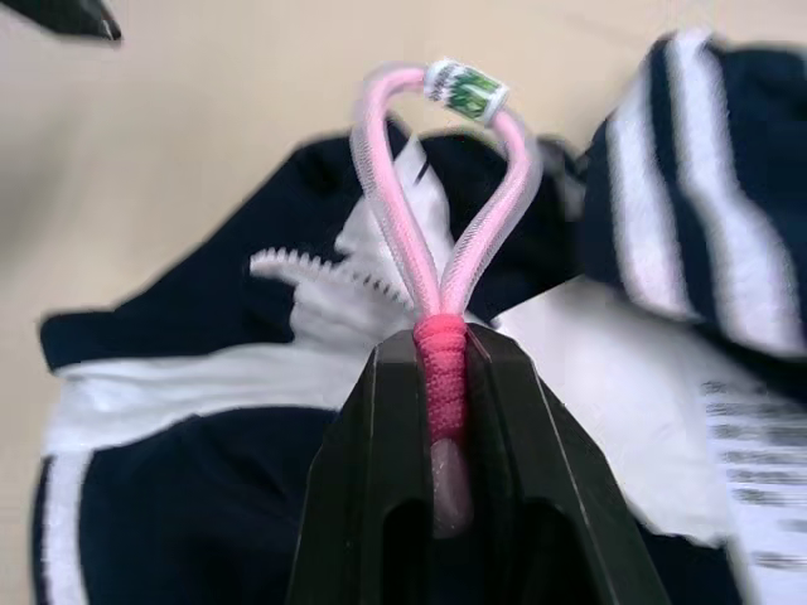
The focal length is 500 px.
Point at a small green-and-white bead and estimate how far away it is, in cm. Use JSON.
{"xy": [467, 88], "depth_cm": 10.9}
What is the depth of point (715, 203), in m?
0.143
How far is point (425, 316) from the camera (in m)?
0.088
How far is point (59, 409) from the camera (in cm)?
15.7
